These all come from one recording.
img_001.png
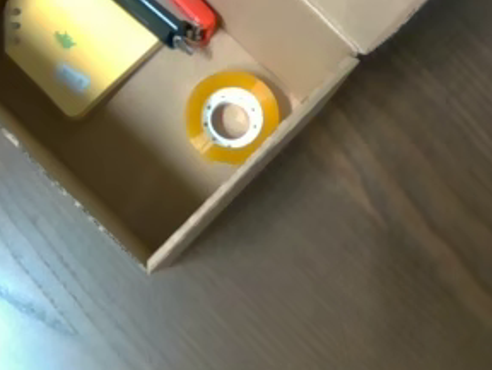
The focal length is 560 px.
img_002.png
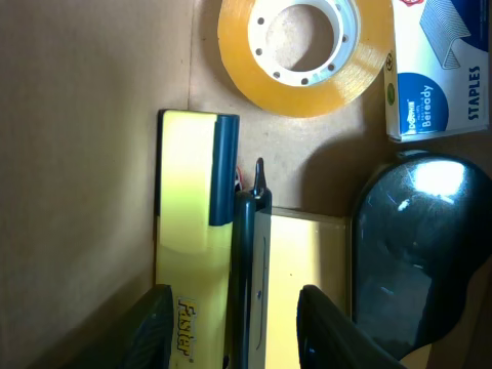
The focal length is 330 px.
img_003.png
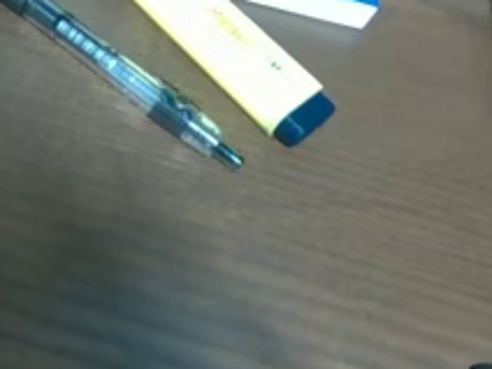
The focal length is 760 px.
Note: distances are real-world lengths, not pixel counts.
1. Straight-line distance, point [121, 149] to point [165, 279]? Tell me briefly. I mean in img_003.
My estimate is 44 millimeters.
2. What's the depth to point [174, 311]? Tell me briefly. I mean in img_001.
Roughly 331 millimeters.
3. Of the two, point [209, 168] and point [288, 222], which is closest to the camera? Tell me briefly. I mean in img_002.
Point [209, 168] is nearer.
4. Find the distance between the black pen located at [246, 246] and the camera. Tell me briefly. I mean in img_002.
110 millimeters or so.
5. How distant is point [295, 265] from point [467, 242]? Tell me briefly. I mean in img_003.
I'd say 64 millimeters.
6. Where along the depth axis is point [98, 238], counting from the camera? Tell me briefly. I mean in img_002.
It's roughly 77 millimeters from the lens.
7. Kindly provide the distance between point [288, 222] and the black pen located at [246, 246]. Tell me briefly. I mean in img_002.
About 24 millimeters.
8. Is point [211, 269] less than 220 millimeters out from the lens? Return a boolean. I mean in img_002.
true
